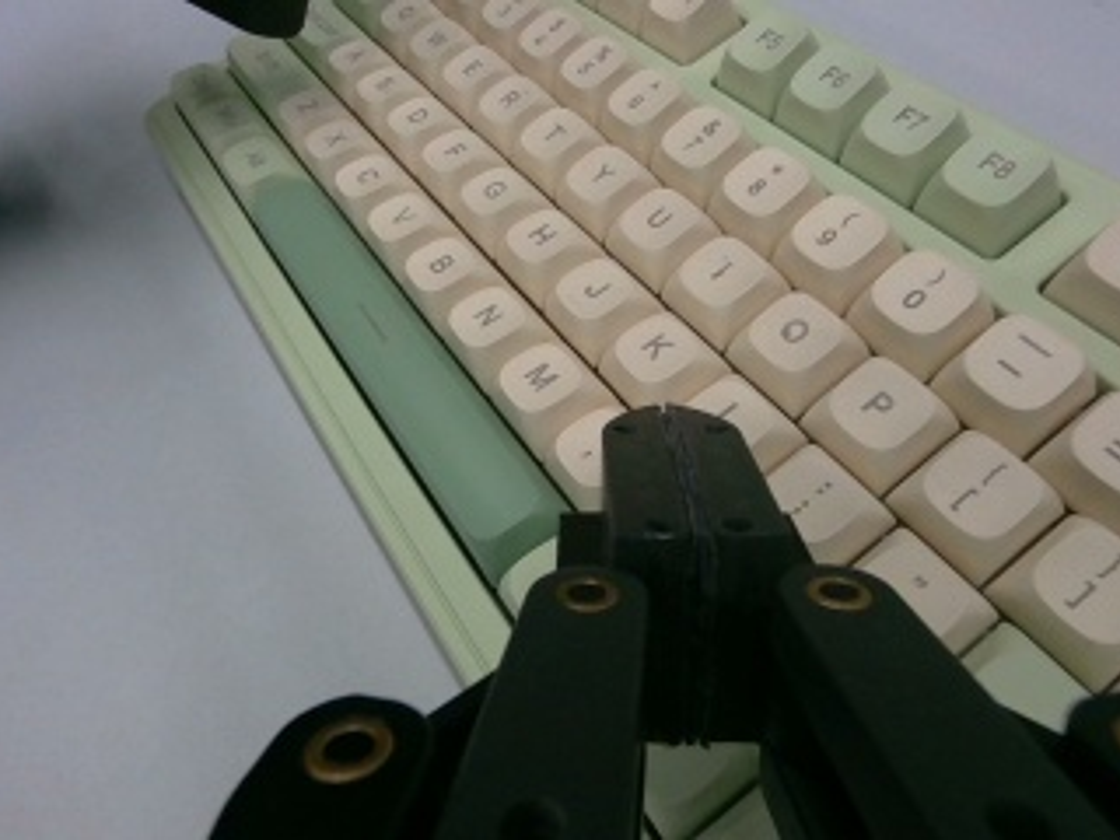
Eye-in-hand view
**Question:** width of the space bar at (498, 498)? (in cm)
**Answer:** 1.7 centimeters.

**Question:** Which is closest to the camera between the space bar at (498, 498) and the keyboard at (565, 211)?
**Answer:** The space bar.

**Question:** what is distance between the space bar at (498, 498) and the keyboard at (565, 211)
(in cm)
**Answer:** 6.9 centimeters.

